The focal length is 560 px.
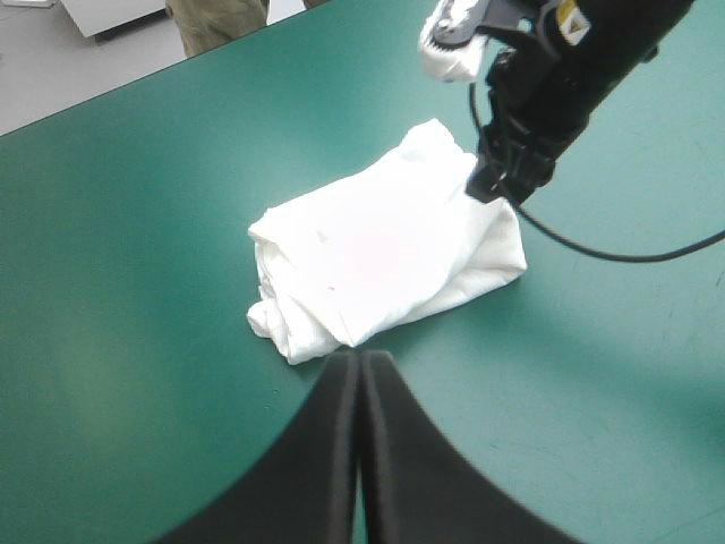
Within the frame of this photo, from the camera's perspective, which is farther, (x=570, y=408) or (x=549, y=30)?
(x=570, y=408)

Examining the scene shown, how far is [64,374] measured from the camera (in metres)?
0.498

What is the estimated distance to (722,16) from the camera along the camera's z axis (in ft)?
2.007

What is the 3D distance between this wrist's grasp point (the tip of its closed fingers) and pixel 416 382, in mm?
349

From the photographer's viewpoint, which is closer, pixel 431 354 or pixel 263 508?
pixel 263 508

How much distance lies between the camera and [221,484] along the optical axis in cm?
43.7

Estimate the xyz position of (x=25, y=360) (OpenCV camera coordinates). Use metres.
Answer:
(-0.299, 0.105, 0.509)

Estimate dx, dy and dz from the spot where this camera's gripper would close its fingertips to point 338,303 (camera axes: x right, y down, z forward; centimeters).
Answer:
(-1.8, 1.7, 33.5)

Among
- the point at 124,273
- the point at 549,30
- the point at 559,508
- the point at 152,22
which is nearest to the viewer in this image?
the point at 549,30

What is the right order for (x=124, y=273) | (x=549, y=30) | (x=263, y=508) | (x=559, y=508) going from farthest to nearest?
1. (x=124, y=273)
2. (x=559, y=508)
3. (x=549, y=30)
4. (x=263, y=508)

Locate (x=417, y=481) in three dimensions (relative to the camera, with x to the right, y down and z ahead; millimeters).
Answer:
(8, 30, 71)

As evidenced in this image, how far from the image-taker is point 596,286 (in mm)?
479

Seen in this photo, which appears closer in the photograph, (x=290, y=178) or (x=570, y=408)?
(x=570, y=408)

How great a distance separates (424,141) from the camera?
0.506 meters

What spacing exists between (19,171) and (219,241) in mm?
260

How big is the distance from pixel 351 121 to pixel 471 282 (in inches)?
9.02

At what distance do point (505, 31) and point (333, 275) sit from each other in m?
0.231

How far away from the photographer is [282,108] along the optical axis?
0.623 meters

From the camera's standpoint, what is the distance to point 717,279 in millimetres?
470

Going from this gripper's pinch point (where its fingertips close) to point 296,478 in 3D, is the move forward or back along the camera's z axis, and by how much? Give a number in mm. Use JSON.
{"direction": "back", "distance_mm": 48}

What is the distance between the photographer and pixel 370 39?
661mm

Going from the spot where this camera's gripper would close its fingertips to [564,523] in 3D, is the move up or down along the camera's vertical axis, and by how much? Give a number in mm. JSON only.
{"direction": "down", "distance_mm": 164}

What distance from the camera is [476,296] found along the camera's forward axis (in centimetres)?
48.2

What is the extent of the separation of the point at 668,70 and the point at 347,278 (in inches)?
16.07

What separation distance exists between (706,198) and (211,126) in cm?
49.6

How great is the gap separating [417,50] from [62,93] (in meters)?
1.558

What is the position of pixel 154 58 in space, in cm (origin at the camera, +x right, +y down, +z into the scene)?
(-66.1, -60.5, 183.7)
